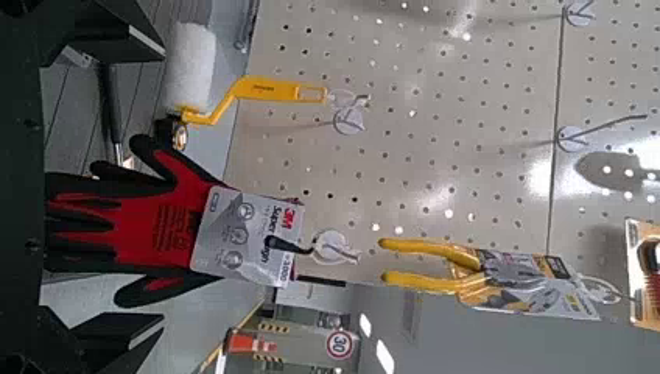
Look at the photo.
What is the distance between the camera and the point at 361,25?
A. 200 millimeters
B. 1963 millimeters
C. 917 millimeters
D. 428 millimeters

D

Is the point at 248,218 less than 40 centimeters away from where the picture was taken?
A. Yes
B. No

A

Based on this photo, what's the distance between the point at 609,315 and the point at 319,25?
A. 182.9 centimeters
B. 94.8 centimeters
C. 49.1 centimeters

C

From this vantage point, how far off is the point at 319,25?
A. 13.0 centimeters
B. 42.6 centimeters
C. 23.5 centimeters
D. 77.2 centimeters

B

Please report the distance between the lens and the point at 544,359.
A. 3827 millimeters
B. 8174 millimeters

A

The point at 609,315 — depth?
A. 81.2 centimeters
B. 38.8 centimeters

B

